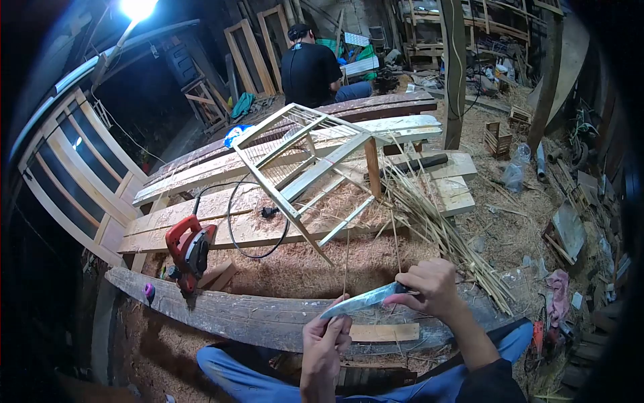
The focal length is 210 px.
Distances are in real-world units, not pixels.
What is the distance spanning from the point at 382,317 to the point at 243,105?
3.04 meters

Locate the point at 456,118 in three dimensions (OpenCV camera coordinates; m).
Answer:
(0.779, -0.499, 0.941)

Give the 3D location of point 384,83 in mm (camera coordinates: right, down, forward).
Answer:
(689, -1353, 1951)

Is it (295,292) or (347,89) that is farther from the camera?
(347,89)

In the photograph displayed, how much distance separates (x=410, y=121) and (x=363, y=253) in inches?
24.09

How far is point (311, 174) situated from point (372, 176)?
0.19 m

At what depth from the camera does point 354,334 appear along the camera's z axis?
0.36 meters

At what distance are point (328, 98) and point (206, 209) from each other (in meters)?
1.09

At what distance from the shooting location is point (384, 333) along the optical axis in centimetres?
33.8

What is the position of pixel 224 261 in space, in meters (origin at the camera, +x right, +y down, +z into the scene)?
(-0.558, 0.322, 1.038)

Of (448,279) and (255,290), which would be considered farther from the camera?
(255,290)

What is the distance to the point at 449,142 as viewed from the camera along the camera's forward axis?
3.439 ft

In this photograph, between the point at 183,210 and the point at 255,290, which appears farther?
the point at 255,290

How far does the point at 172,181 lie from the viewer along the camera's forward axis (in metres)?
0.98

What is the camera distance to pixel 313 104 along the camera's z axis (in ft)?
4.13

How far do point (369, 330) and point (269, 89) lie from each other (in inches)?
125.44

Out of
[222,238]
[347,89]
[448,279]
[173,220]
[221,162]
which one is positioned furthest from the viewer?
[347,89]

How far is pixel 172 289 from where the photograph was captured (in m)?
0.54

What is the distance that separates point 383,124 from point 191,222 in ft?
2.58

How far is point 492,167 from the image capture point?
3.567 feet

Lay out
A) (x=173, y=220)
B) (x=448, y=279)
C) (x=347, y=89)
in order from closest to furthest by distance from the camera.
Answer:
(x=448, y=279)
(x=173, y=220)
(x=347, y=89)

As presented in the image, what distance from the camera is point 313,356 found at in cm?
23.2

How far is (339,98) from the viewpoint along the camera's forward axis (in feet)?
4.58
